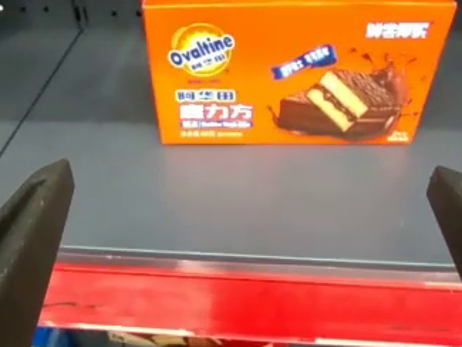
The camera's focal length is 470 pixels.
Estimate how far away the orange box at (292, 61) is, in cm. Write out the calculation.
Real size ≈ 16.6 cm
Edges: (149, 64), (437, 59)
Size in pixels = √((437 - 149)² + (64 - 59)²) = 288 px
Distance = focal length × real size / size in pixels = 470 × 16.6 / 288 = 27.1 cm
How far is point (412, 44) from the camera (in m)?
0.258
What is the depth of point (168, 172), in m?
0.300
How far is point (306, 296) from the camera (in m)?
0.243
